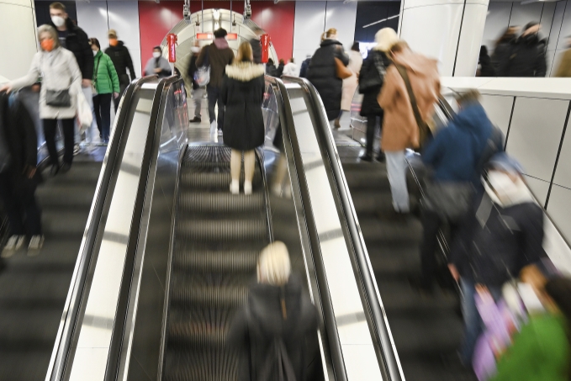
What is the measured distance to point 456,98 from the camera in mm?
5850

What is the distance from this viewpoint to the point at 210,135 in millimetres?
8339

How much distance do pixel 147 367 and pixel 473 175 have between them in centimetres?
264

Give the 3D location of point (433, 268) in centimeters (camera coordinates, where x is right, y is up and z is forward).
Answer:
(115, -64, 375)

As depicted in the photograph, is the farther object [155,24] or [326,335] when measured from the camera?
[155,24]

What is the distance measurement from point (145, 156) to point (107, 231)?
121cm

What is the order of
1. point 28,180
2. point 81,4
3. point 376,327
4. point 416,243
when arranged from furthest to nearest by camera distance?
point 81,4 > point 416,243 > point 28,180 > point 376,327

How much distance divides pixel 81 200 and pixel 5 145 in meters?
1.34

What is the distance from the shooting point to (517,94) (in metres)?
4.73

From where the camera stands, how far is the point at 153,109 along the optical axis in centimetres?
492

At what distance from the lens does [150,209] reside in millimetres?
3736

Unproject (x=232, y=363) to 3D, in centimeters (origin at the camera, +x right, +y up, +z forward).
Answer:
(-43, -134, 334)

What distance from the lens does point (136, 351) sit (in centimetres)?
276

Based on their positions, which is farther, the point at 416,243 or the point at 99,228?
the point at 416,243

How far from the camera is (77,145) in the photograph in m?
6.13

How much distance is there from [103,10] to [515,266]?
19.0 m

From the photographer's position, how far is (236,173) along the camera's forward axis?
4969 millimetres

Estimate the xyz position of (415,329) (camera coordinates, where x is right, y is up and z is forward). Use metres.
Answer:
(0.92, -1.03, 3.43)

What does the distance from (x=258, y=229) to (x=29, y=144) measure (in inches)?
92.0

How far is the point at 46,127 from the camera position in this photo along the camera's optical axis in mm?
4636

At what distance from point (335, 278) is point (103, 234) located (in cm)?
170

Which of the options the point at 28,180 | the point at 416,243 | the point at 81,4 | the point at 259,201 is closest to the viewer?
the point at 28,180

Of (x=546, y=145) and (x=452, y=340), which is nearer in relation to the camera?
(x=452, y=340)
